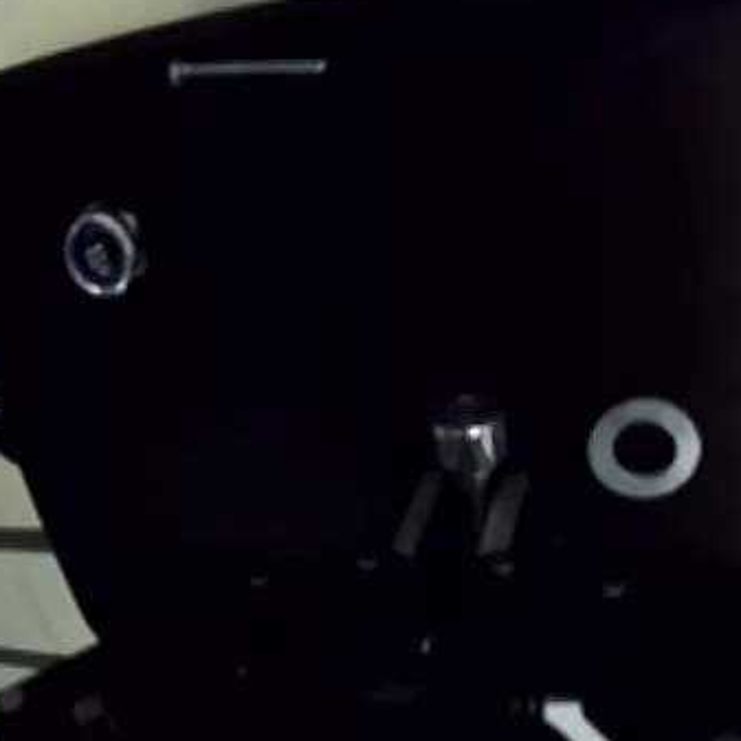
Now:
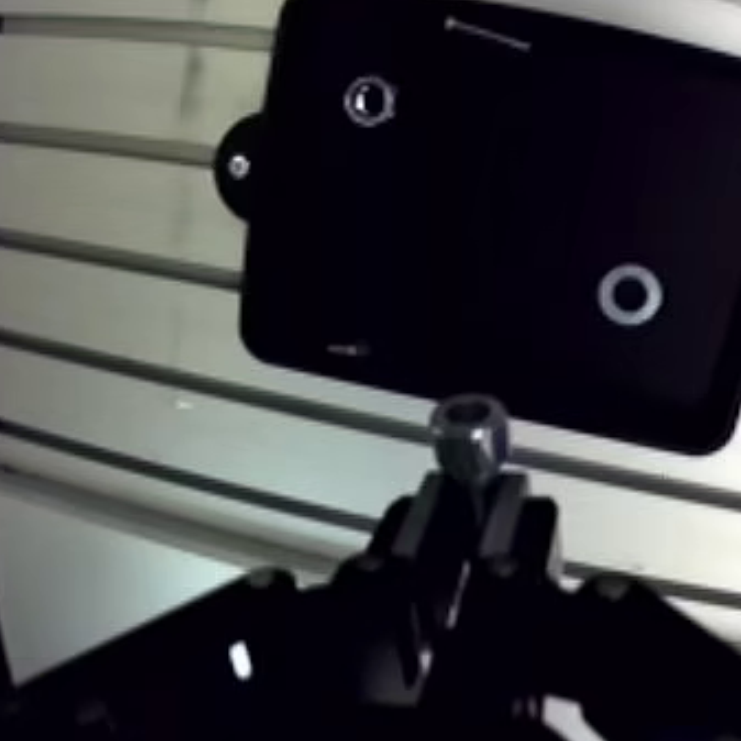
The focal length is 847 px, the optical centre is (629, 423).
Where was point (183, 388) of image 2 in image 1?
hidden
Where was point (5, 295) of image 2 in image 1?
out of view
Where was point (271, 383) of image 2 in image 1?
hidden
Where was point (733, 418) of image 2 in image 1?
out of view
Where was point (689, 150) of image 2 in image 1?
[683, 166]
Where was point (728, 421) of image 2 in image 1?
out of view
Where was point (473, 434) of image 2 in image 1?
moved
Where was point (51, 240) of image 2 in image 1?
out of view
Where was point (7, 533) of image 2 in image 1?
out of view
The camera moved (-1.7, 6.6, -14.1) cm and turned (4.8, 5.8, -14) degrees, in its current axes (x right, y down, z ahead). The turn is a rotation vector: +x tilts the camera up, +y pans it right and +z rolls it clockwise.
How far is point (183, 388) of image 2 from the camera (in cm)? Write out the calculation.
In image 1: hidden, so can't triangulate
Estimated depth ≈ 33.7 cm
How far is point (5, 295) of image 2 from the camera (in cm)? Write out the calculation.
In image 1: out of view, so can't triangulate
Estimated depth ≈ 31.6 cm
